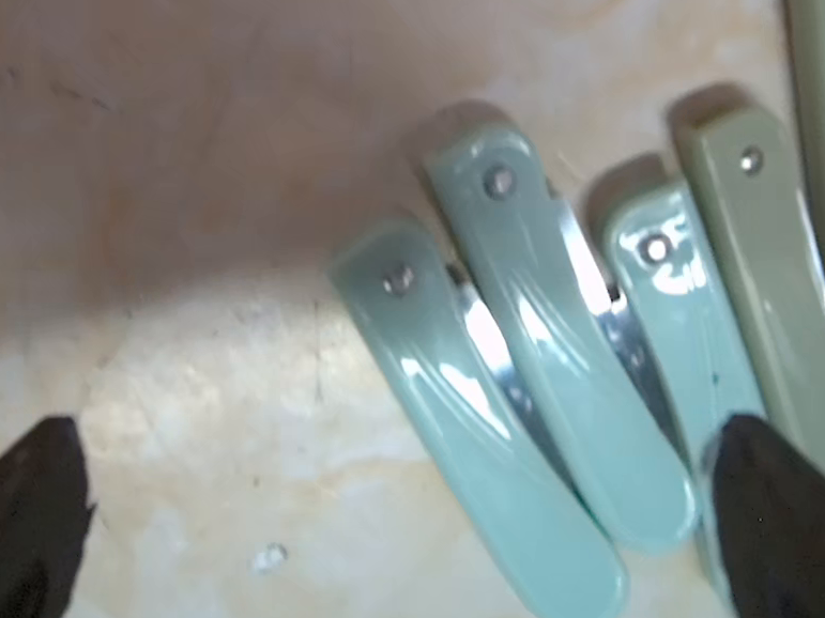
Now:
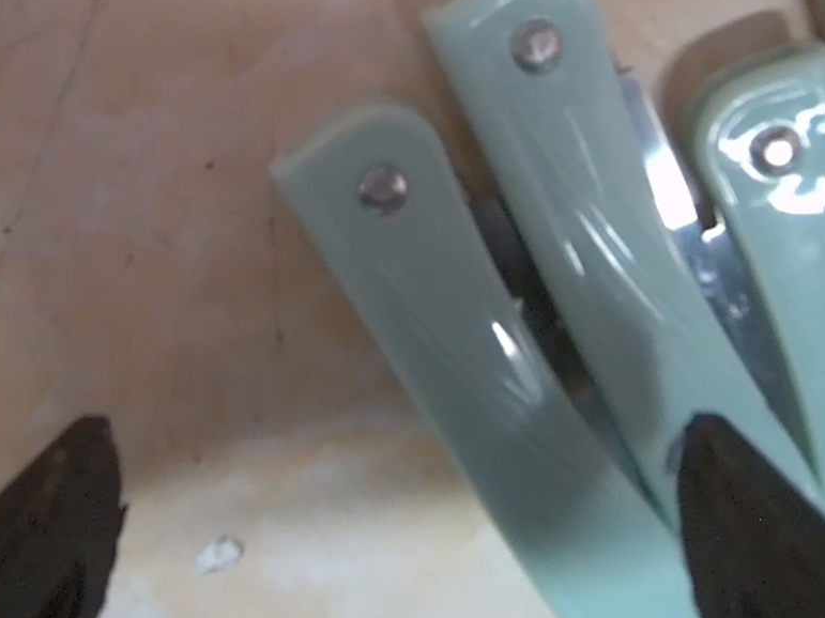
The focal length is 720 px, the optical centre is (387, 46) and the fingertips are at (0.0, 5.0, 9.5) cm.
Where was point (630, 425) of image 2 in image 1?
[566, 445]
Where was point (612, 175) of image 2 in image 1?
[550, 267]
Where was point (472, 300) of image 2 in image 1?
[457, 358]
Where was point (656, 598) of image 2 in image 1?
[591, 573]
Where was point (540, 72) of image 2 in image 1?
[502, 198]
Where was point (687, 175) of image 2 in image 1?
[600, 266]
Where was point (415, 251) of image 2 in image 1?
[419, 323]
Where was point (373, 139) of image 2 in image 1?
[391, 244]
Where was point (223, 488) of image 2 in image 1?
[274, 505]
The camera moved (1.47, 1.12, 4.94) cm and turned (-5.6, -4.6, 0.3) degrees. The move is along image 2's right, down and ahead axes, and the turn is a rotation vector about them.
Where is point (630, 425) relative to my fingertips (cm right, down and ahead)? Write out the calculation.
In image 1: (566, 445)
Lens distortion: small, but non-square pixels can throw off triangulation
Depth by eye ≈ 10.7 cm
Right of the camera ≈ 3.6 cm
Down from the camera ≈ 5.3 cm
From the fingertips = (right, down, depth) - fingertips = (3.6, 5.3, 10.7) - (0.0, 5.0, 9.5) = (3.6, 0.3, 1.2) cm
If I closed now, would that point be between the fingertips? maybe
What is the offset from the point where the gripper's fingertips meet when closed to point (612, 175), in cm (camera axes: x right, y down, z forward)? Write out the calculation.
In image 1: (550, 267)
Lens distortion: small, but non-square pixels can throw off triangulation
Depth by eye ≈ 10.0 cm
Right of the camera = (x - centre x) * depth / focal length = (612 - 387) * 10.0 / 720 = 3.1 cm
Down from the camera = (y - centre y) * depth / focal length = (175 - 46) * 10.0 / 720 = 1.8 cm
From the fingertips = (right, down, depth) - fingertips = (3.1, 1.8, 10.0) - (0.0, 5.0, 9.5) = (3.1, -3.2, 0.5) cm
If I closed now, would that point be between the fingertips? no
